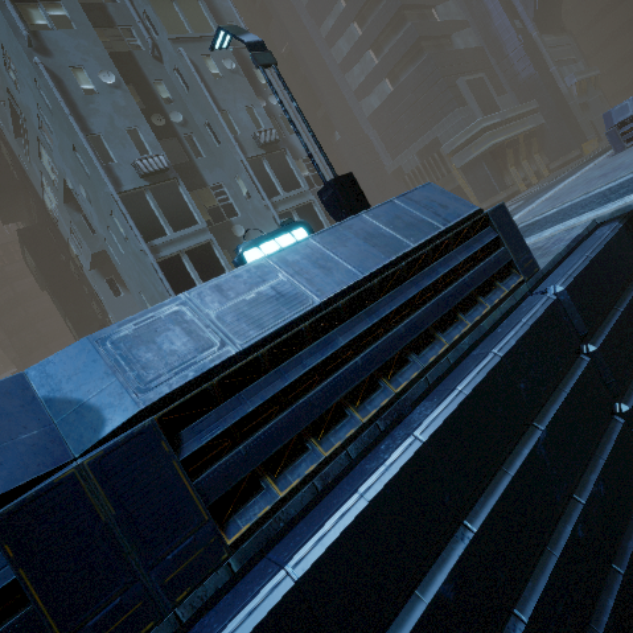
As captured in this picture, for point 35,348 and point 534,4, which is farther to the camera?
point 35,348

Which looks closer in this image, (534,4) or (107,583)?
(107,583)

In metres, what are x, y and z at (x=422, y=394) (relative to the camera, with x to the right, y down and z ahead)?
(1.13, 0.81, 4.47)

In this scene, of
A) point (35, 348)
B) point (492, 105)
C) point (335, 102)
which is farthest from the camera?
point (35, 348)

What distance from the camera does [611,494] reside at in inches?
196

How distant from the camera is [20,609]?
2768 millimetres

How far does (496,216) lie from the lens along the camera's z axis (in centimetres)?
589

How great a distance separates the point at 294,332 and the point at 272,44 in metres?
44.3

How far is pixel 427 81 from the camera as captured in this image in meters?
32.8

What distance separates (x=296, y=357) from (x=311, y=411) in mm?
499

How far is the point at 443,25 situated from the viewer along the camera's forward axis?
33514 mm

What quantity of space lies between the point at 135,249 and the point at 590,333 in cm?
1610

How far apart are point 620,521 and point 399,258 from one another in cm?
404

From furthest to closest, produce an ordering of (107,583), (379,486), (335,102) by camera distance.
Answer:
(335,102) → (379,486) → (107,583)

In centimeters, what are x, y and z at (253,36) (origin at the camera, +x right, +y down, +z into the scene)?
(-123, -548, 796)

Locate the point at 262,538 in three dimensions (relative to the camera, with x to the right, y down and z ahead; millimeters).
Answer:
(-400, 1677, 3398)

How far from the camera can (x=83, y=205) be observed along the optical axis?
20.0 metres

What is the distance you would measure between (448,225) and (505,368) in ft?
6.65

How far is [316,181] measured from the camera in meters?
24.1

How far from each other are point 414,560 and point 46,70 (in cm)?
2096

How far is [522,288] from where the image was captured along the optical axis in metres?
5.78

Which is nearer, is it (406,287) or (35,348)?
(406,287)

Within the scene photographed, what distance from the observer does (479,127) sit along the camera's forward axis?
99.7 feet
